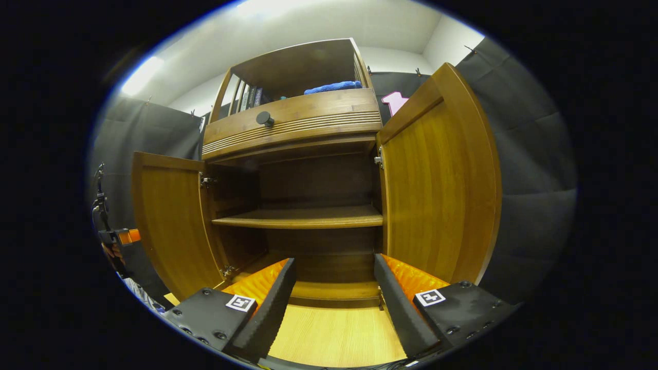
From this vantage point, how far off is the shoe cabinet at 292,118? Around 0.395 meters
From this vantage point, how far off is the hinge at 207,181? Around 0.438 meters
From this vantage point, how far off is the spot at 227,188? Around 0.557 meters
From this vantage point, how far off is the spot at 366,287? Around 0.462 meters
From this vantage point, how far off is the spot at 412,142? Around 0.194 meters
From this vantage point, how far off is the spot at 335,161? Around 0.769 meters
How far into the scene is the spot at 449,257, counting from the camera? Around 0.118 meters
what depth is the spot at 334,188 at Around 0.781 meters
